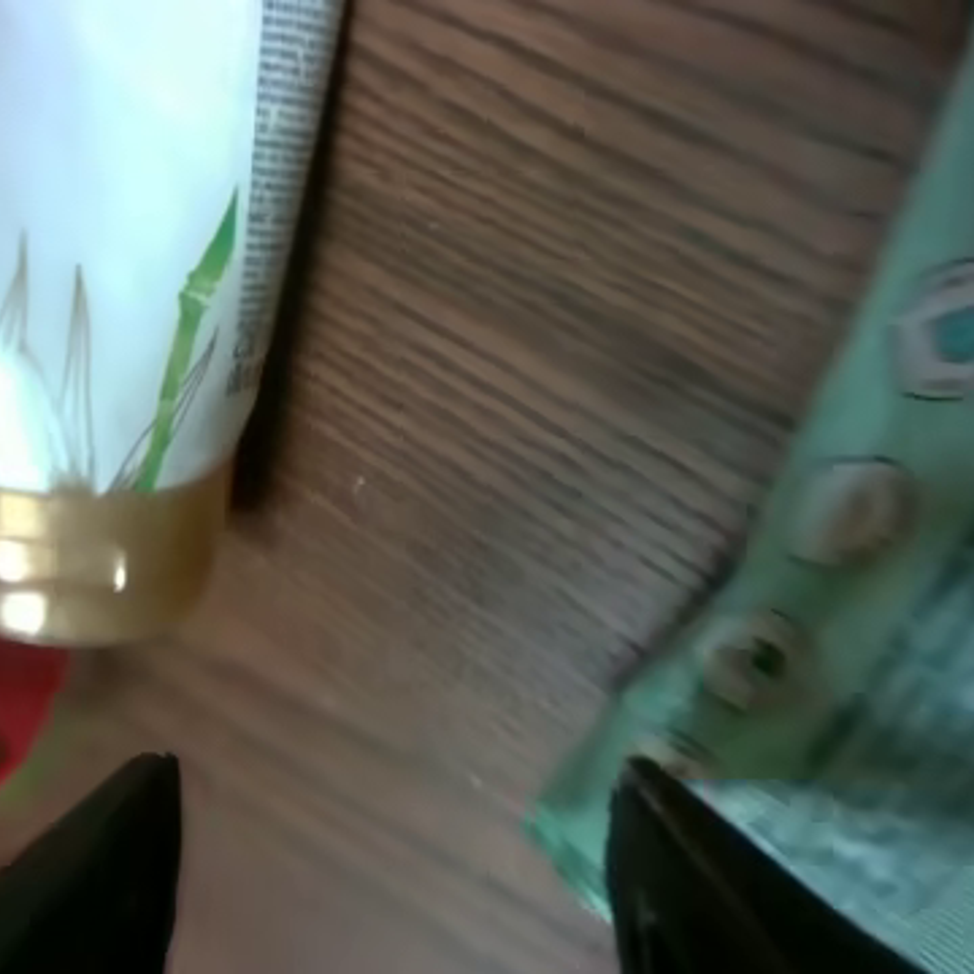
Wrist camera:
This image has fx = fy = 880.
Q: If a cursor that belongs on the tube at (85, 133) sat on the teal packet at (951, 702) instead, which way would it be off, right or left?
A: Right.
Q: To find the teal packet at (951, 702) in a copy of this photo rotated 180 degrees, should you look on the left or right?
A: Left.
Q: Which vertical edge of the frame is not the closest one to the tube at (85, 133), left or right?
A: Right.
